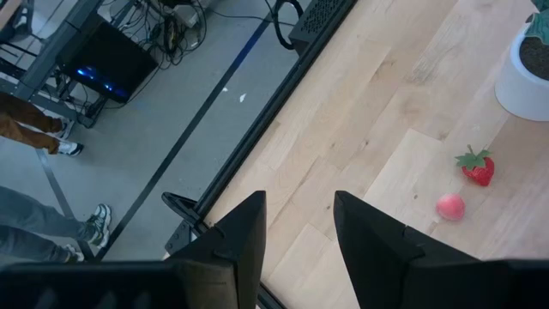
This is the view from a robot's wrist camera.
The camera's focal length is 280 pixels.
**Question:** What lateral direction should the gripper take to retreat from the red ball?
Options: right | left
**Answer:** left

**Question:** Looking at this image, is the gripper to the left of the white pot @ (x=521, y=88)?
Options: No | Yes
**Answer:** Yes

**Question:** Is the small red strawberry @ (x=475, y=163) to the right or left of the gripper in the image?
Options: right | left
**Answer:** right

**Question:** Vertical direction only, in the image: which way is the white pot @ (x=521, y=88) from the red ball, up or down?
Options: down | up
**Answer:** up

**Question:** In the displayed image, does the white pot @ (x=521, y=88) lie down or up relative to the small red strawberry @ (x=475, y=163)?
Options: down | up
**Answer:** up

